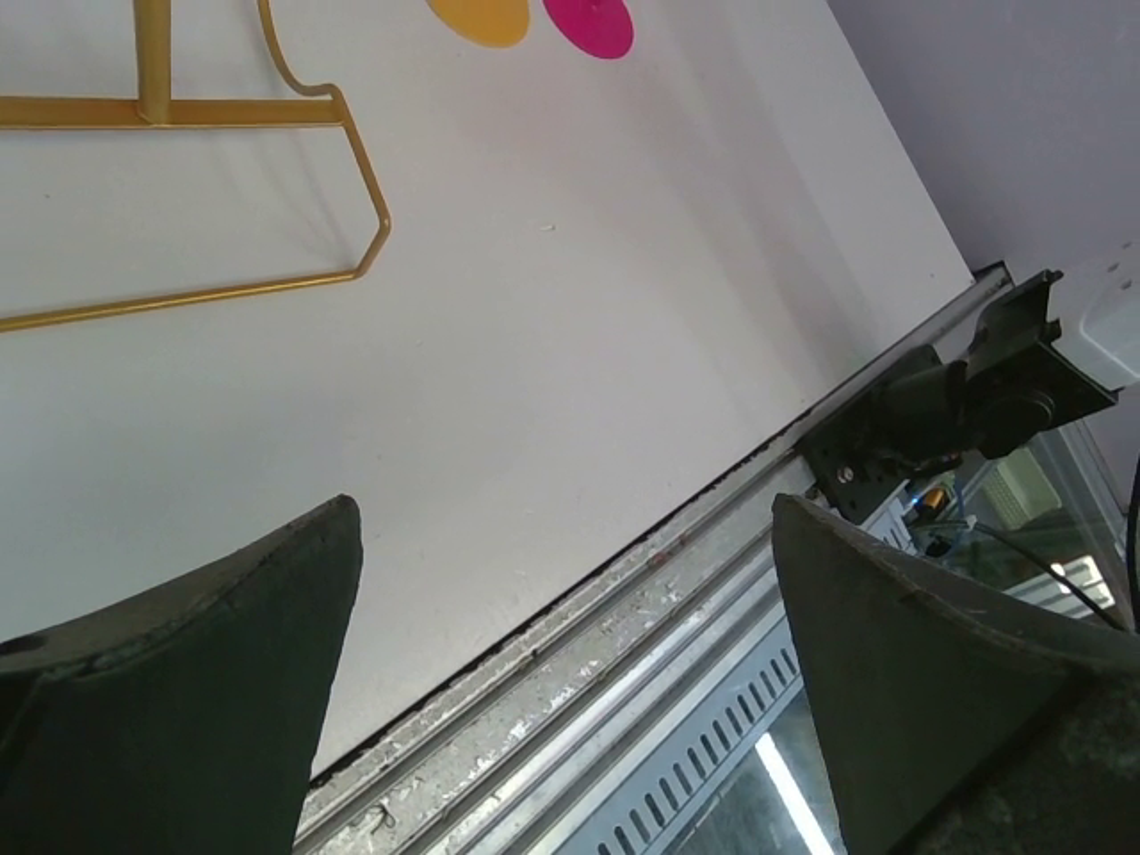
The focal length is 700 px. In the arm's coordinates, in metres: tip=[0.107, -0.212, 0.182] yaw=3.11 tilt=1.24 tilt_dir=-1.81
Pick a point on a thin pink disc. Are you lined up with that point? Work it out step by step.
Thin pink disc: pixel (611, 40)
Where the gripper would land if lowered vertically: (351, 582)
Error right in the image ≈ 0.144 m
Error up in the image ≈ 0.374 m
Image right, in the arm's axes = (cos(yaw), sin(yaw)) = (cos(3.11), sin(3.11)) = (-1.000, 0.032)
Image up, in the arm's axes = (-sin(yaw), cos(yaw)) = (-0.032, -1.000)
Move = error right × image right + error up × image up = 0.144 × (-1.000, 0.032) + 0.374 × (-0.032, -1.000) = (-0.156, -0.369) m
Goal = tip + move = (0.107, -0.212) + (-0.156, -0.369) = (-0.049, -0.581) m
Distance to move = √((-0.156)² + (-0.369)²) = 0.401 m
Lined up (within 0.02 m)? 0.401 ≥ 0.02, so no
